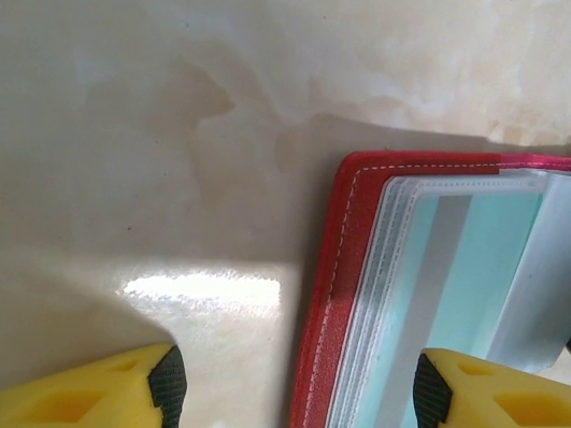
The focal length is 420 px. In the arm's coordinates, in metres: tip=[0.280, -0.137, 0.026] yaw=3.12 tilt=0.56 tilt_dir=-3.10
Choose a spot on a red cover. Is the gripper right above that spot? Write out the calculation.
Red cover: at (362, 173)
Spot straight below the gripper: (267, 330)
Offset right in the picture ≈ 0.019 m
Offset up in the picture ≈ 0.040 m
Picture right, in the arm's axes = (cos(yaw), sin(yaw)) = (cos(3.12), sin(3.12)) = (-1.000, 0.022)
Picture up, in the arm's axes = (-sin(yaw), cos(yaw)) = (-0.022, -1.000)
Move = offset right × picture right + offset up × picture up = 0.019 × (-1.000, 0.022) + 0.040 × (-0.022, -1.000) = (-0.020, -0.040) m
New position = tip + move = (0.280, -0.137) + (-0.020, -0.040) = (0.260, -0.177) m
Length of the move = √((-0.020)² + (-0.040)²) = 0.045 m
Lined up (within 0.02 m)? 0.045 ≥ 0.02, so no
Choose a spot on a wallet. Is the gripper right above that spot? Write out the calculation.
Wallet: at (475, 254)
Spot straight below the gripper: (267, 330)
Offset right in the picture ≈ 0.060 m
Offset up in the picture ≈ 0.010 m
Picture right, in the arm's axes = (cos(yaw), sin(yaw)) = (cos(3.12), sin(3.12)) = (-1.000, 0.022)
Picture up, in the arm's axes = (-sin(yaw), cos(yaw)) = (-0.022, -1.000)
Move = offset right × picture right + offset up × picture up = 0.060 × (-1.000, 0.022) + 0.010 × (-0.022, -1.000) = (-0.060, -0.009) m
New position = tip + move = (0.280, -0.137) + (-0.060, -0.009) = (0.220, -0.146) m
Length of the move = √((-0.060)² + (-0.009)²) = 0.061 m
Lined up (within 0.02 m)? 0.061 ≥ 0.02, so no
